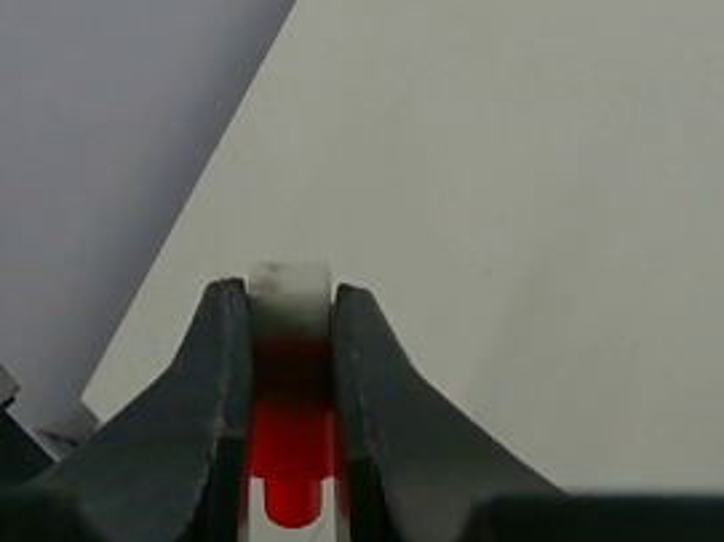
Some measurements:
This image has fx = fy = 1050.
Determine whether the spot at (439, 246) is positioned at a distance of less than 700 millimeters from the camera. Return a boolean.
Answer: true
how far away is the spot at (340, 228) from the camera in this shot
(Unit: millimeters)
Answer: 635
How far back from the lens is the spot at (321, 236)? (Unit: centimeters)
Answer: 65
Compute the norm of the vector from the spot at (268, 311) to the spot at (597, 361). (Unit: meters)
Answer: 0.36
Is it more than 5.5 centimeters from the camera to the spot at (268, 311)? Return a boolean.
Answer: true
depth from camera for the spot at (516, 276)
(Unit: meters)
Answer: 0.52
